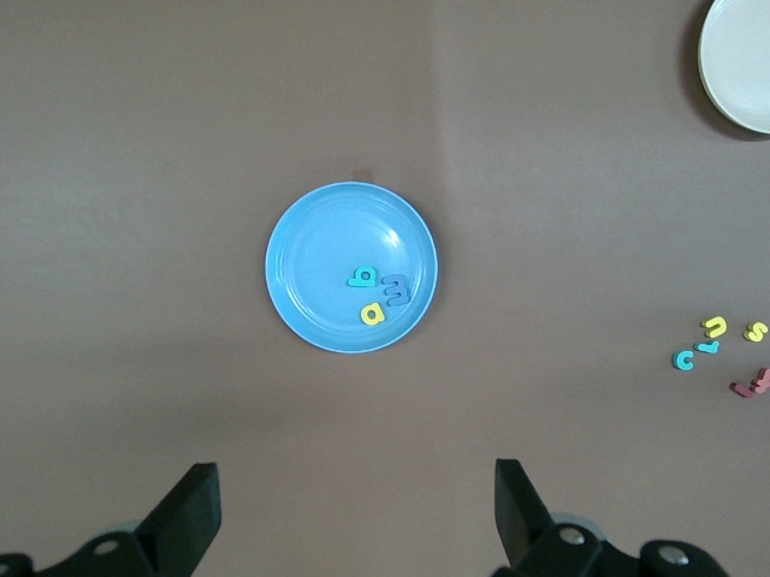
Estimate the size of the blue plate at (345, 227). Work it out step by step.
True size ≈ 19.8 cm
Edges: (266, 267), (437, 267)
Size in pixels = 437 - 266 = 171 px
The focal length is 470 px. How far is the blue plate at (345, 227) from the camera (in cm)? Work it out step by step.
Depth = focal length × true size / size in pixels = 470 × 19.8 / 171 = 54.4 cm
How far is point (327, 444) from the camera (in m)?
0.580
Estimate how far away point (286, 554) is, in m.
0.591
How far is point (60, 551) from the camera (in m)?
0.579
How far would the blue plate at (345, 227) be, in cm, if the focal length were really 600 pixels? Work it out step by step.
Depth = focal length × true size / size in pixels = 600 × 19.8 / 171 = 69.5 cm
